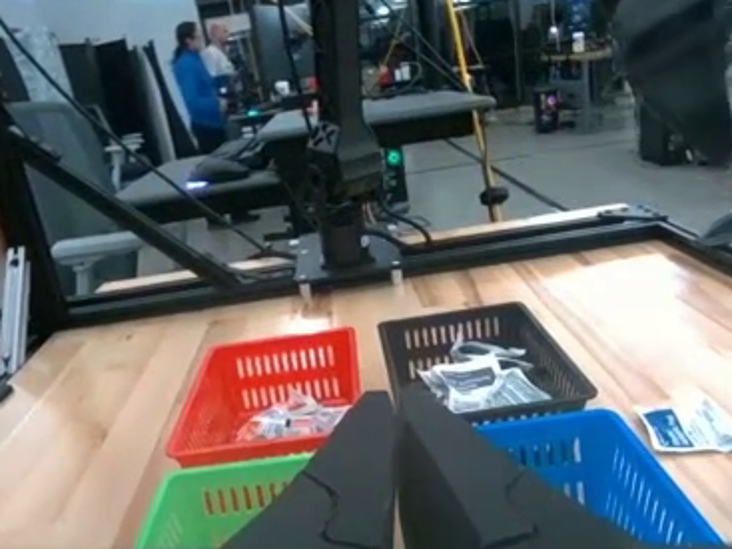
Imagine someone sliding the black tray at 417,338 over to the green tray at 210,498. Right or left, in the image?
left
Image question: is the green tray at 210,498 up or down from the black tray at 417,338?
down
